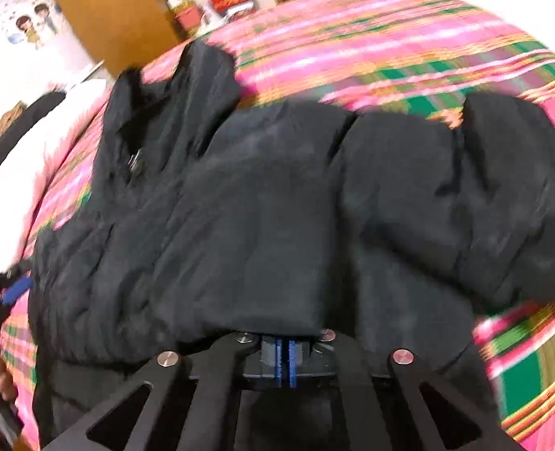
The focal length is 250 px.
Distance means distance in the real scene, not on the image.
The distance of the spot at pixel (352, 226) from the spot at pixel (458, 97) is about 8.7 inches.
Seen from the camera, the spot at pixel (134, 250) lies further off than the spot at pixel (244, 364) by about 3.3 inches.
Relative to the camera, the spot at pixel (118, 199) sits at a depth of 9.4 inches.
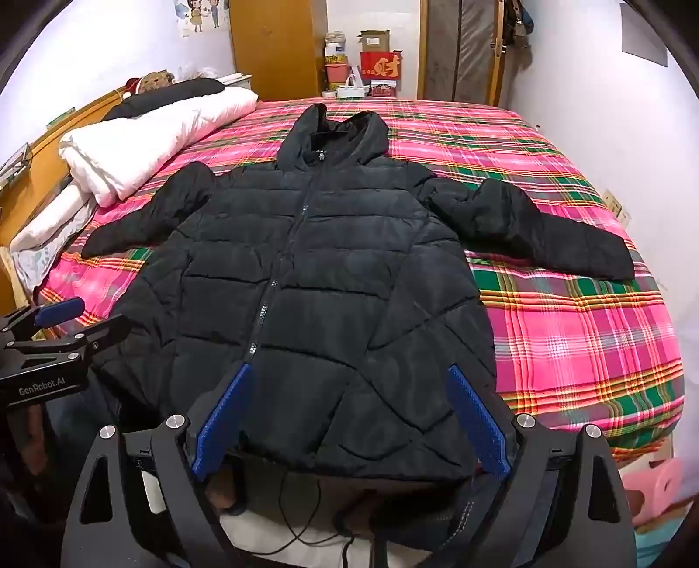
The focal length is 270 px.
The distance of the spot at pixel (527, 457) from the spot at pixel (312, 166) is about 21.2 inches.
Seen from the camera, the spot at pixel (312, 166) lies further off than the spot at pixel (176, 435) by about 16.6 inches.
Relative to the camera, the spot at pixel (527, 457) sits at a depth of 2.1 inches.
